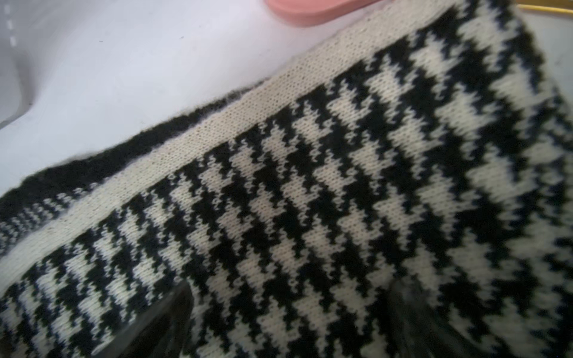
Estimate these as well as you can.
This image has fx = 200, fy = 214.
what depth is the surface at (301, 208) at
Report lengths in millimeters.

98

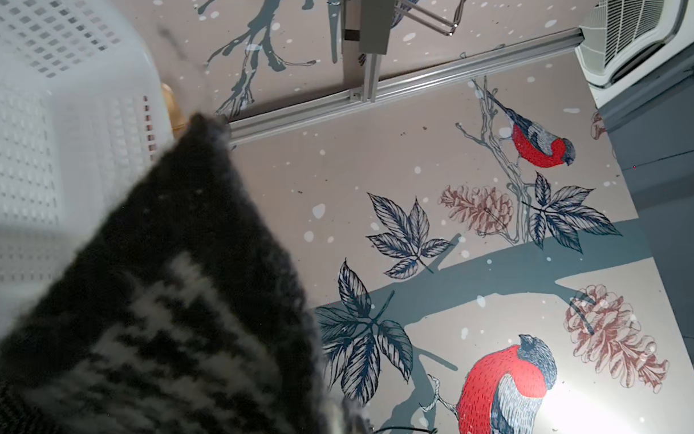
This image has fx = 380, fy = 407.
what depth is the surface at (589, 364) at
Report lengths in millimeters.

863

